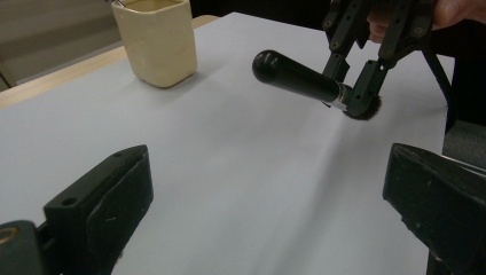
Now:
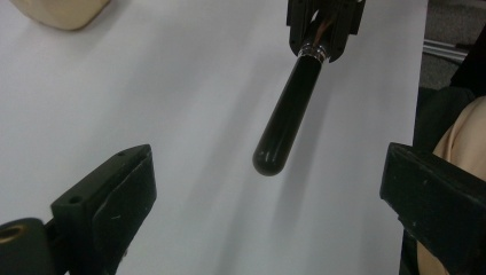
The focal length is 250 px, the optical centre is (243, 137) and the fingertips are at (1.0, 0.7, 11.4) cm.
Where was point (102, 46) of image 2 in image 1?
[180, 101]
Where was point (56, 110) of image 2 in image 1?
[133, 137]
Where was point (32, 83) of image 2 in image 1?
[123, 116]
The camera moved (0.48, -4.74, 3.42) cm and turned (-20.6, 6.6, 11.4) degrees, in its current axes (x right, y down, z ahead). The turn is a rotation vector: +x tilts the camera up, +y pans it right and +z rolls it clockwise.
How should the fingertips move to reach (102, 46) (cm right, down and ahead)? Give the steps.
Match in image 1: (180, 101)
Lens distortion: small
With the camera's turn undone = (180, 101) rotated by (20.6, -6.6, -11.4) degrees = (122, 16)
Disparity in y = 16 - 46 = -30 px
Pixels from centre = 16 - 137 = -121 px
Depth = (focal length * move down - pixels from centre * move ahead) / disparity = (250 * (-4.74) - (-121) * 3.42) / (-30) = (-1185 - (-413.82)) / (-30) = -771.18 / (-30) = 25.7 cm
Right of the camera ~ -14.6 cm
Down from the camera ~ -9.5 cm
Offset = (right, down, depth) - fingertips = (-14.6, -9.5, 25.7) - (1.0, 0.7, 11.4) = (-15.6, -10.2, 14.3) cm
Between the fingers? no
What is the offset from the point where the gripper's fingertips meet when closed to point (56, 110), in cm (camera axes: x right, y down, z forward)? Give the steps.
Match in image 1: (133, 137)
Lens distortion: small
With the camera's turn undone = (133, 137) rotated by (20.6, -6.6, -11.4) degrees = (82, 69)
Disparity in y = 69 - 110 = -41 px
Pixels from centre = 69 - 137 = -68 px
Depth = (focal length * move down - pixels from centre * move ahead) / disparity = (250 * (-4.74) - (-68) * 3.42) / (-41) = (-1185 - (-232.56)) / (-41) = -952.44 / (-41) = 23.2 cm
Right of the camera ~ -17.6 cm
Down from the camera ~ -2.6 cm
Offset = (right, down, depth) - fingertips = (-17.6, -2.6, 23.2) - (1.0, 0.7, 11.4) = (-18.6, -3.3, 11.8) cm
Between the fingers? no
